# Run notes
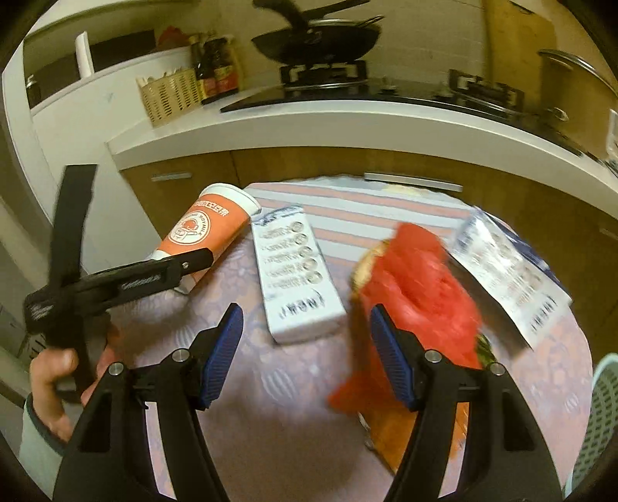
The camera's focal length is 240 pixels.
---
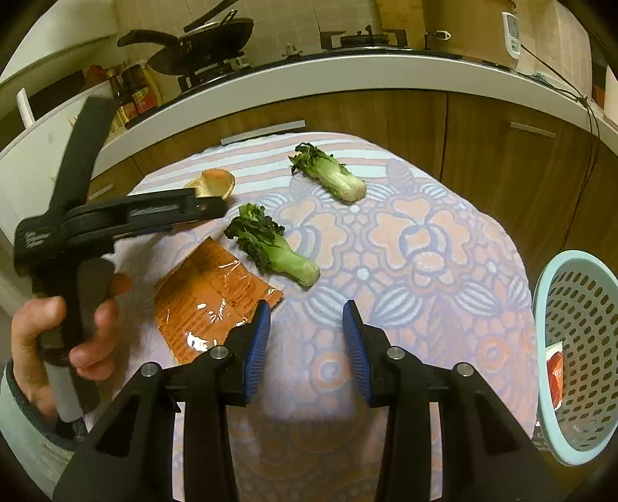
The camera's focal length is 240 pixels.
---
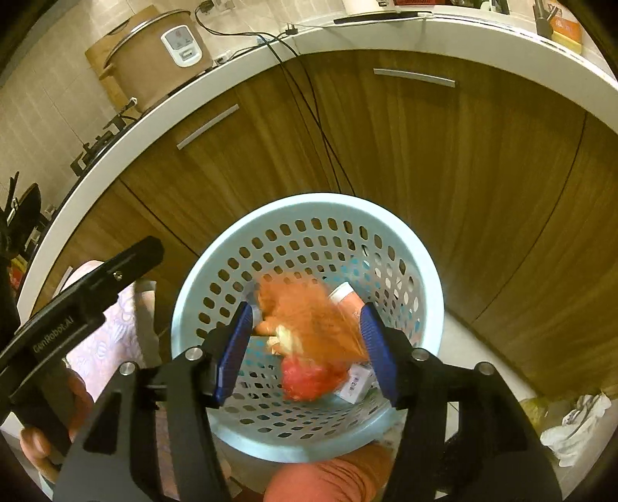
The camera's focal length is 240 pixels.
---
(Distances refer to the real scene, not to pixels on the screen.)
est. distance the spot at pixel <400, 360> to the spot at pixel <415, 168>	16.5 in
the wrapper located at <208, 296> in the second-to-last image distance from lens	5.9 in
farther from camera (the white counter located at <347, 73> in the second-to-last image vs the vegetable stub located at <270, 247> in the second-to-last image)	The white counter
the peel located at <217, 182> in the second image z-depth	8.7 in
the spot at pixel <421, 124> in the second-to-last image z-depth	12.0 in
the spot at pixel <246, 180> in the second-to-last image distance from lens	10.1 in
